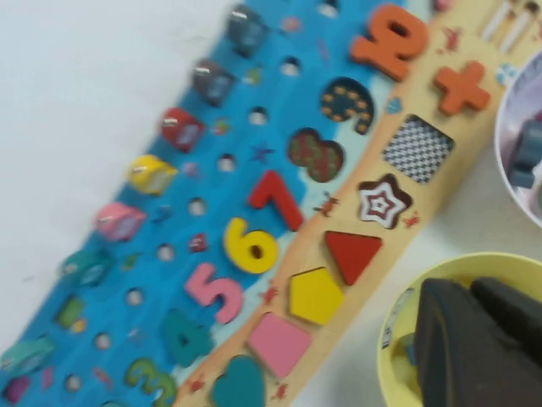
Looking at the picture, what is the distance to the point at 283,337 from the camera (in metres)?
0.351

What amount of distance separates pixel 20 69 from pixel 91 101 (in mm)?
71

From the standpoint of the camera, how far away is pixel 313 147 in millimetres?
361

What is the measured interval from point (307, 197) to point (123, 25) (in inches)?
7.86

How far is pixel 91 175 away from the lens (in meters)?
0.394

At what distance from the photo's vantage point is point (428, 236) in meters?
0.342

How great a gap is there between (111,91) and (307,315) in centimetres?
22.5

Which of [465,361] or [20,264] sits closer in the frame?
[465,361]

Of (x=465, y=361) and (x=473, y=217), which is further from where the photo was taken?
(x=473, y=217)

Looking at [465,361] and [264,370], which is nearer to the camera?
[465,361]

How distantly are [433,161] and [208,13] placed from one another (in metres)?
0.197

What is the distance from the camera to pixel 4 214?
403 millimetres

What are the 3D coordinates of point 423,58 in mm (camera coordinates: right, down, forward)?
(101, -101, 350)

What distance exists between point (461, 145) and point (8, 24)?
1.209 ft

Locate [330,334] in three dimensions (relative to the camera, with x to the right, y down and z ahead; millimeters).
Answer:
(39, 85, 349)

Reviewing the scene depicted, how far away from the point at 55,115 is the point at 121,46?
75mm

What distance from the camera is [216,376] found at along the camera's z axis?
0.363m

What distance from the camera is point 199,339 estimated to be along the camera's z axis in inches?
14.33

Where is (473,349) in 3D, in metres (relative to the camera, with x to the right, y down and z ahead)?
(0.031, 0.022, 0.081)

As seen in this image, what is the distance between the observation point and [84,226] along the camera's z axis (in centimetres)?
39.1

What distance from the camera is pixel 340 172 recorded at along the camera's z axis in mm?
355
